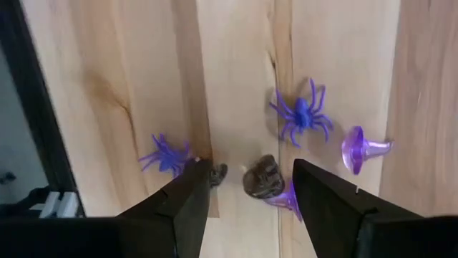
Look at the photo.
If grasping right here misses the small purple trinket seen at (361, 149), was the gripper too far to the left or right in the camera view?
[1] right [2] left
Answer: [2]
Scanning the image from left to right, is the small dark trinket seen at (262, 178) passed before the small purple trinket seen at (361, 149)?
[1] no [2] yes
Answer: [2]
